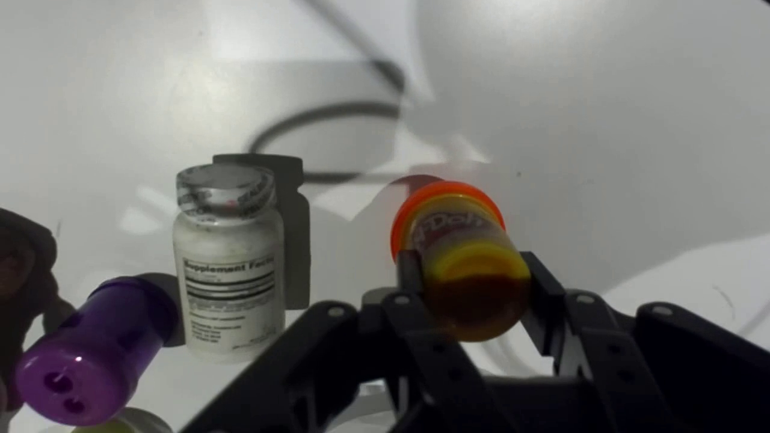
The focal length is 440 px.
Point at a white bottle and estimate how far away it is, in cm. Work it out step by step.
Position in the image: (228, 224)
Endpoints: (226, 163), (231, 362)
Size in the image = √((231 − 226)² + (362 − 163)²) = 199 px
Physical size ≈ 8.8 cm
Depth = focal length × physical size ÷ size in the image = 440 × 8.8 ÷ 199 = 19.5 cm
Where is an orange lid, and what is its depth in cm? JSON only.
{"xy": [445, 187], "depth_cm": 19.5}
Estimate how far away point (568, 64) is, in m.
0.201
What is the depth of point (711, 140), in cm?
21.8
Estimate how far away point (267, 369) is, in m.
0.096
